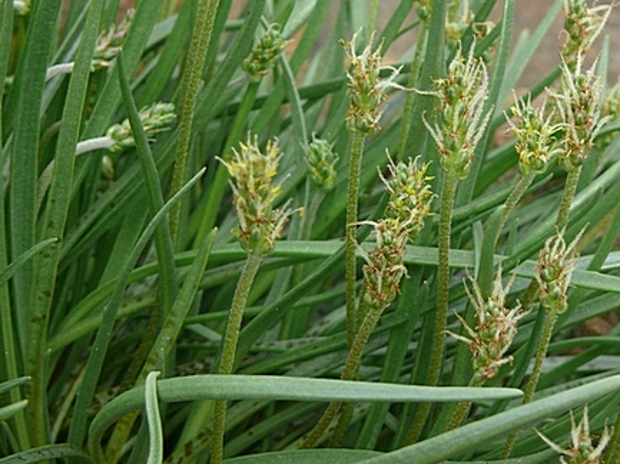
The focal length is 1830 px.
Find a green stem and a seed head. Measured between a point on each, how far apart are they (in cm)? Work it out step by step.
Green stem: at (195, 75), depth ≈ 42.7 cm
Seed head: at (461, 112), depth ≈ 38.0 cm
Gap in the image plane ≈ 6.4 cm
Depth gap = 42.7 − 38.0 = 4.7 cm
Distance = √(gap in the image plane² + depth gap²) = √(6.4² + 4.7²) = 7.9 cm
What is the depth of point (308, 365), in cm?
46.4
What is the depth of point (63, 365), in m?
0.49
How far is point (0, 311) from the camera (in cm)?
43.7
